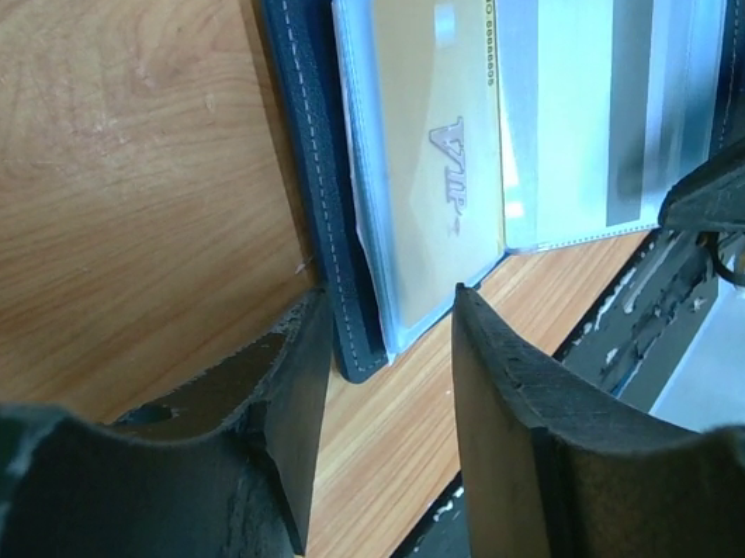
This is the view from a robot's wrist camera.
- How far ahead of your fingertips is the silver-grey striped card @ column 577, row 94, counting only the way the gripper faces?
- 6.3 centimetres
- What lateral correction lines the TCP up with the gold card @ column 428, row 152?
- 0.9 centimetres right
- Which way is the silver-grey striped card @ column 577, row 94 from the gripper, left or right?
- right
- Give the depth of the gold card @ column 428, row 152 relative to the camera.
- 15.5 centimetres
